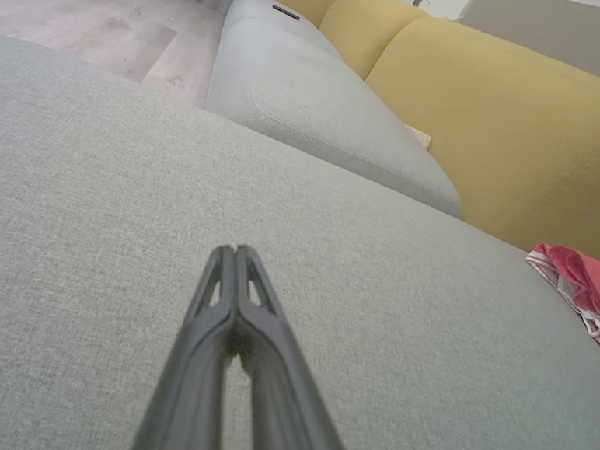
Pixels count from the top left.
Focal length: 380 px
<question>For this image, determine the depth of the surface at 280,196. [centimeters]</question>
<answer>It's about 36.7 cm away.</answer>
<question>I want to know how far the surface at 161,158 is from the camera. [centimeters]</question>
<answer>Roughly 31.4 cm.</answer>
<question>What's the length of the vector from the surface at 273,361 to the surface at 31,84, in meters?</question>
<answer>Best guess: 0.375 m.</answer>
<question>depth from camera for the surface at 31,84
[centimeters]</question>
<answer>31.1 cm from the camera.</answer>
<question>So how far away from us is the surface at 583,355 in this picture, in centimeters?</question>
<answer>The camera is 44.9 cm from the surface at 583,355.</answer>
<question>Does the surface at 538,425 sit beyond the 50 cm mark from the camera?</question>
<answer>No</answer>
